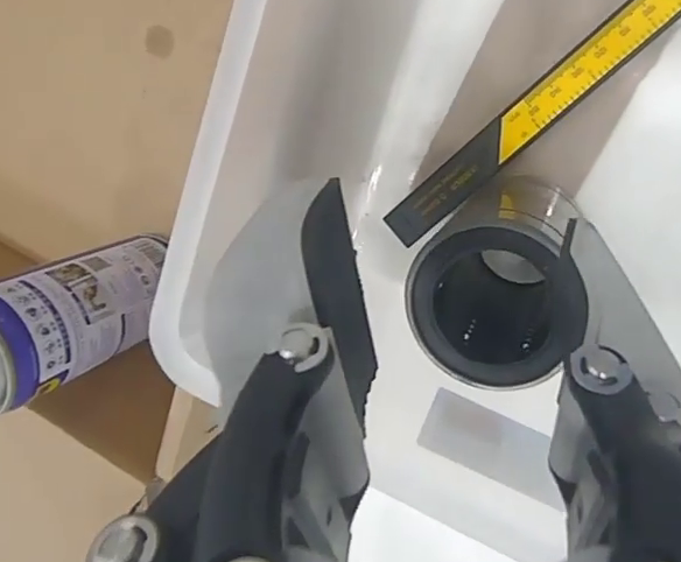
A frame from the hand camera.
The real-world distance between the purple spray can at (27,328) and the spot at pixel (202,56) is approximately 12.4 cm.
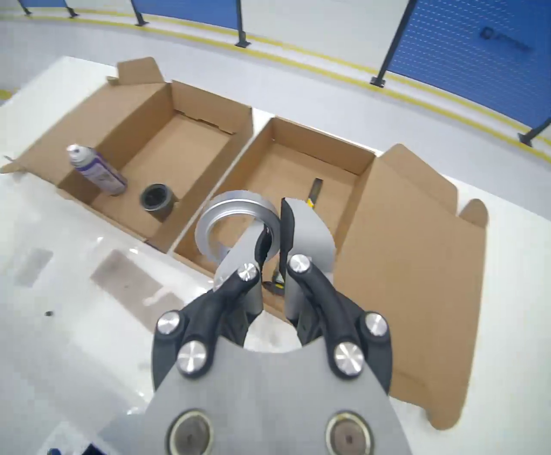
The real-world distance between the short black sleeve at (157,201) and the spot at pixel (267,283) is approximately 22.5 cm.
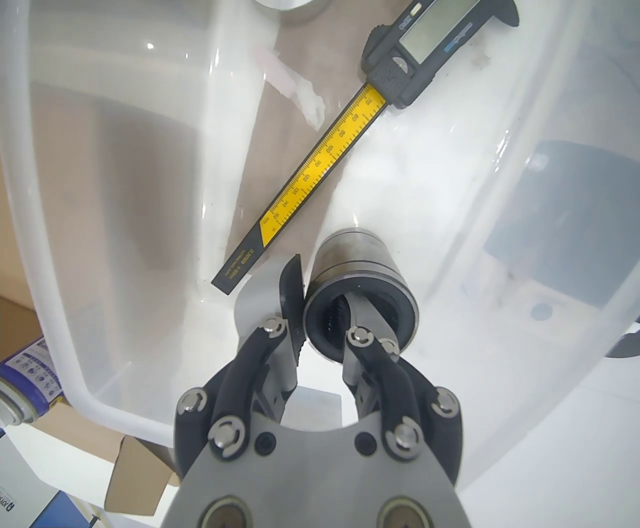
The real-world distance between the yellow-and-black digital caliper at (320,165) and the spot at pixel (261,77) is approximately 5.8 cm.
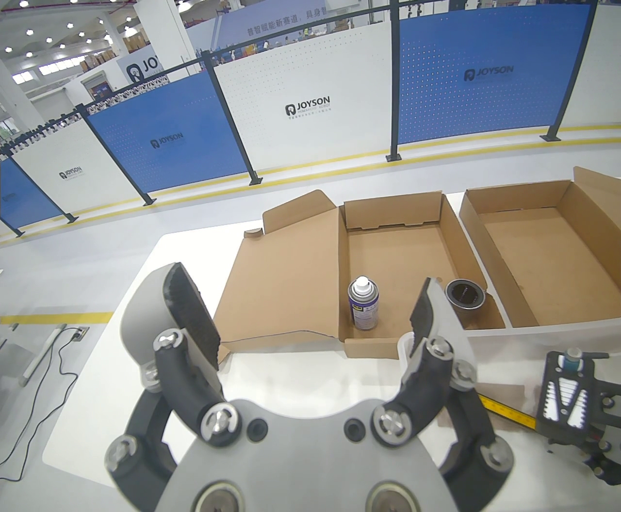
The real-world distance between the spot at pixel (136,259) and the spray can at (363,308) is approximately 233.4 cm.
